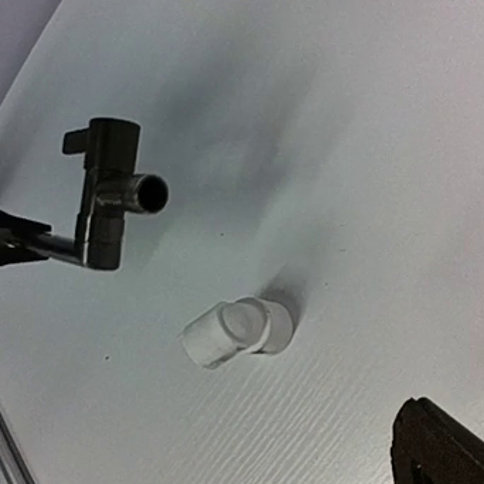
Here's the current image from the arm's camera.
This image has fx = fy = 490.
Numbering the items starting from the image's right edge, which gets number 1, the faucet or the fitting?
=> the fitting
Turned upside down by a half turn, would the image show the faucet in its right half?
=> yes
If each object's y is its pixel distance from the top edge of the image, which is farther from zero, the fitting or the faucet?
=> the fitting
